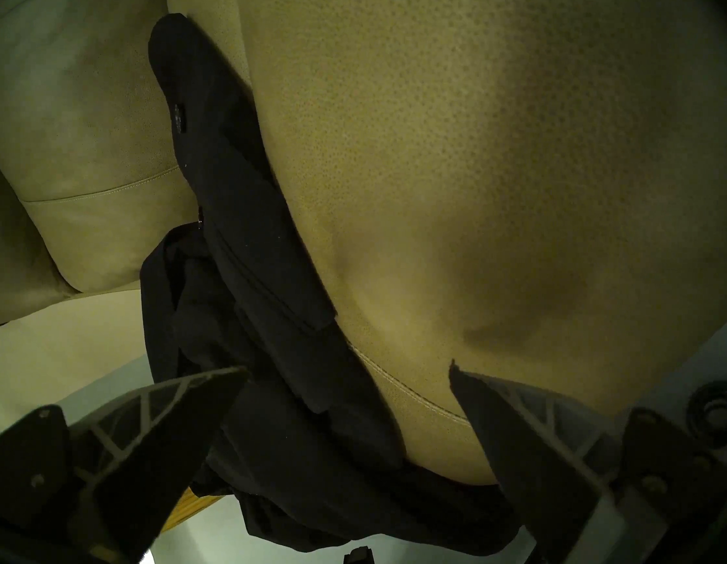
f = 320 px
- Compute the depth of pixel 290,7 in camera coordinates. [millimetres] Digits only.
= 101
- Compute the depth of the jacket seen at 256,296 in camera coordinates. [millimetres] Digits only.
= 205
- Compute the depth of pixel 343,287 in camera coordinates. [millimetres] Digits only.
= 180
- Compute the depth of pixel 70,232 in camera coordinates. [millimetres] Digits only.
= 433
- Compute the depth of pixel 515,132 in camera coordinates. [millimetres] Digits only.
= 76
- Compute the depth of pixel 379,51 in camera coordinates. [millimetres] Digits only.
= 85
